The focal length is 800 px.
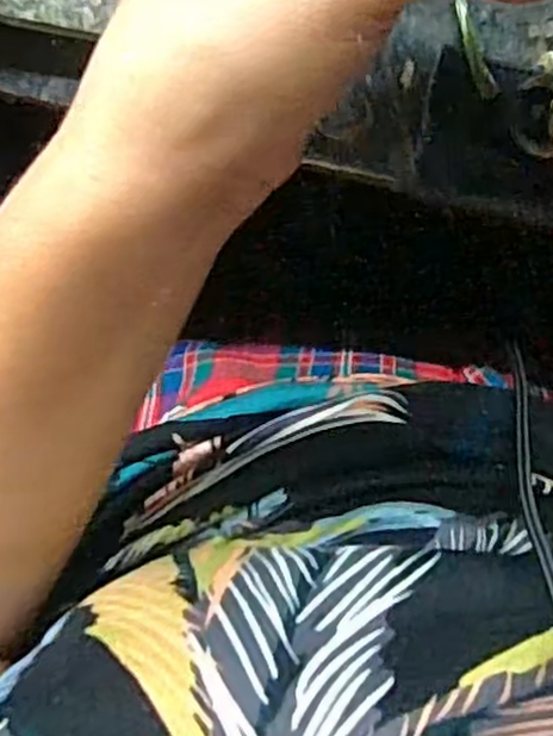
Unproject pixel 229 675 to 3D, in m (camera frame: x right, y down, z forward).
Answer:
(-0.011, 0.075, 0.219)

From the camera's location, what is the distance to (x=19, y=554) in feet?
0.84

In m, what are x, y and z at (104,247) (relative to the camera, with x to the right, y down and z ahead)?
(-0.037, -0.028, 0.174)

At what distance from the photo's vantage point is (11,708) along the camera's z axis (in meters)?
0.21

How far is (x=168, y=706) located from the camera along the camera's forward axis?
211 mm

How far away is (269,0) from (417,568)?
0.18 metres

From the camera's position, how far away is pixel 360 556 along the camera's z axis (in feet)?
0.86

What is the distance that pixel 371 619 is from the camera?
0.24 m

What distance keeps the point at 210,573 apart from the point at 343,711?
0.183 ft

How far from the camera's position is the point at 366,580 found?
0.835 feet

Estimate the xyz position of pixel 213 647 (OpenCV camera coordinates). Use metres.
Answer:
(-0.015, 0.070, 0.225)

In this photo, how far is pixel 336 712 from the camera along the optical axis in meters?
0.22

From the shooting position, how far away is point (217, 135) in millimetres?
155

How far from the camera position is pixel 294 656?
0.23 metres
